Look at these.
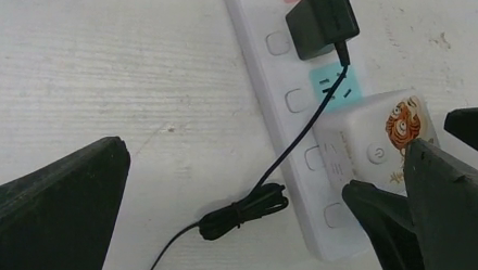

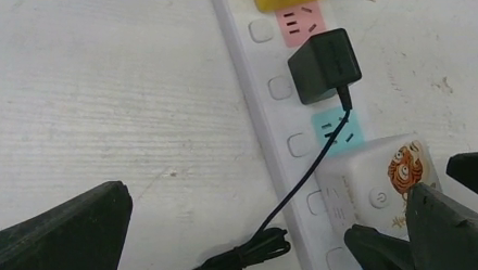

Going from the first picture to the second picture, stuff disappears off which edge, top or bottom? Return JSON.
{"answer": "bottom"}
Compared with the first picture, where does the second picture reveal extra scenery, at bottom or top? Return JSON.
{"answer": "top"}
